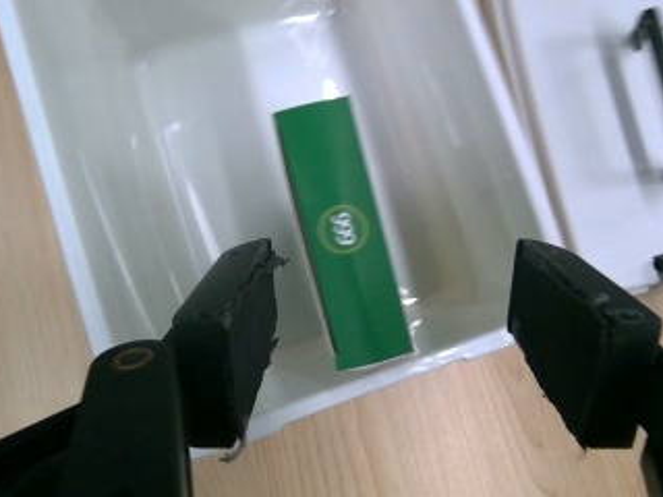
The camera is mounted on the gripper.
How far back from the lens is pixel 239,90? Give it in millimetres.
about 301 millimetres
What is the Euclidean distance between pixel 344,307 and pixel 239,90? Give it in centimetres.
about 20.6 centimetres
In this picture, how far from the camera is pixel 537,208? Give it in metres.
about 0.174 metres
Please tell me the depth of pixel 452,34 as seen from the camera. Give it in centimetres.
about 19.3 centimetres
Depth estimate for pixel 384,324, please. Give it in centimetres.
about 15.0 centimetres
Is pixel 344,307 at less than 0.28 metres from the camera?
yep
